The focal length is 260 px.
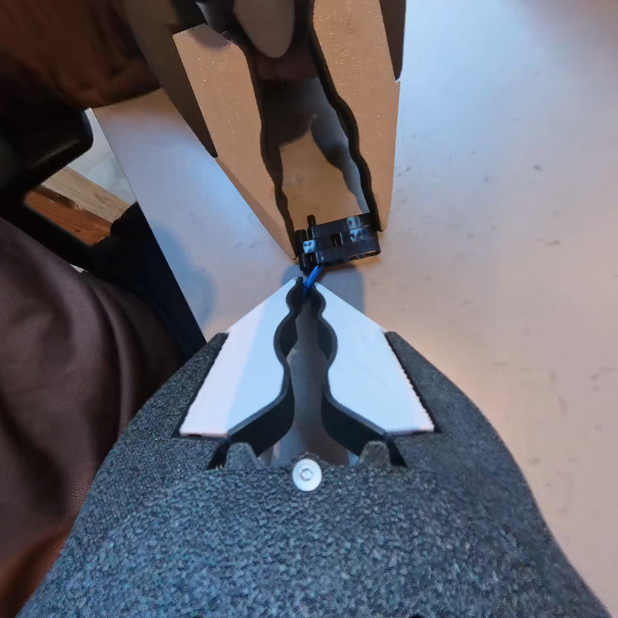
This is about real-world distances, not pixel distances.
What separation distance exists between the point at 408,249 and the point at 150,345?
0.23 metres

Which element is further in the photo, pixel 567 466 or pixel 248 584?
pixel 567 466

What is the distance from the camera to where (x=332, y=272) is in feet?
0.51

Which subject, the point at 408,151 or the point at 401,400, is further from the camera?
the point at 408,151

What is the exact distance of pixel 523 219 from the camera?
137 mm

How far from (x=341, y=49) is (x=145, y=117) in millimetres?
180

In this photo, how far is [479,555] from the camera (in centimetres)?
4.2

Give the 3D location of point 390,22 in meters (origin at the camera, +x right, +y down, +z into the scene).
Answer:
(0.030, -0.107, 0.097)

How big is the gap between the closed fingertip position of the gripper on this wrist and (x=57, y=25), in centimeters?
23.6

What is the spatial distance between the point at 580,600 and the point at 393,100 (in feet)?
0.49

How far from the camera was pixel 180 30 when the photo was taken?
0.317 feet

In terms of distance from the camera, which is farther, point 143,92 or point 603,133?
point 143,92

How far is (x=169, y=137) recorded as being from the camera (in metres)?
0.19

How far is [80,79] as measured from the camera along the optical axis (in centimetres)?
19.7

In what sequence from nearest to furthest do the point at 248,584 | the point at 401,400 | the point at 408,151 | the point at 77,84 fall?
the point at 248,584, the point at 401,400, the point at 408,151, the point at 77,84

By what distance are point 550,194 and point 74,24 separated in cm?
30.7

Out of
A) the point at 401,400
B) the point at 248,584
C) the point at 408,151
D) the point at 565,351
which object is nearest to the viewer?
the point at 248,584

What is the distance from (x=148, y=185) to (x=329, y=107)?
5.51 inches

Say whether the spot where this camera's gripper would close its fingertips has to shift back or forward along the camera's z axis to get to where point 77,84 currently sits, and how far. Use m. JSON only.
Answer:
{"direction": "forward", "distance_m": 0.047}

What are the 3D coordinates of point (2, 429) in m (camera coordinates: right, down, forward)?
(-0.167, 0.066, 0.141)

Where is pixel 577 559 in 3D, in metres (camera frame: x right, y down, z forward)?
(0.117, 0.109, 0.113)

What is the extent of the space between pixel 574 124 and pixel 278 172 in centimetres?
16.5

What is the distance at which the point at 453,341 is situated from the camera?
0.14 meters

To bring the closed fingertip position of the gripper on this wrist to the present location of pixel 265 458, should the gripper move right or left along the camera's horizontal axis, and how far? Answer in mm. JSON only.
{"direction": "left", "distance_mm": 24}

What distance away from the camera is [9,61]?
186 mm

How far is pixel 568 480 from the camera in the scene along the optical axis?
11.7cm

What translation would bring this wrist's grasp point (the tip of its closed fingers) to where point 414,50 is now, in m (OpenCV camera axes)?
(0.067, -0.149, 0.011)
